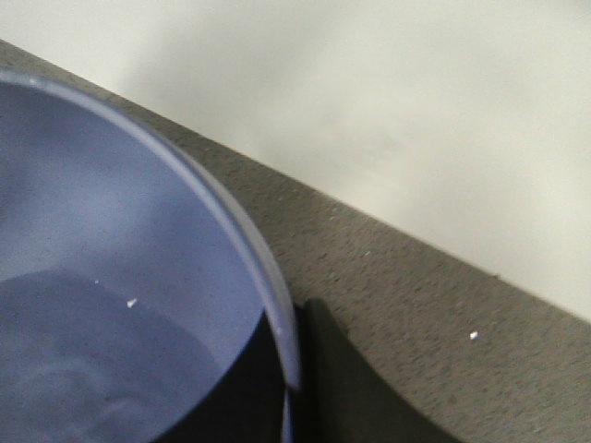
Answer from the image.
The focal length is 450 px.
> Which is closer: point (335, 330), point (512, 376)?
Point (335, 330)
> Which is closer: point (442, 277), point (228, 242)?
Point (228, 242)
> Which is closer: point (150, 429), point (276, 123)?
Point (150, 429)
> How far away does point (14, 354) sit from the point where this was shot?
150 mm
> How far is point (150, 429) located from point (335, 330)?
89 mm
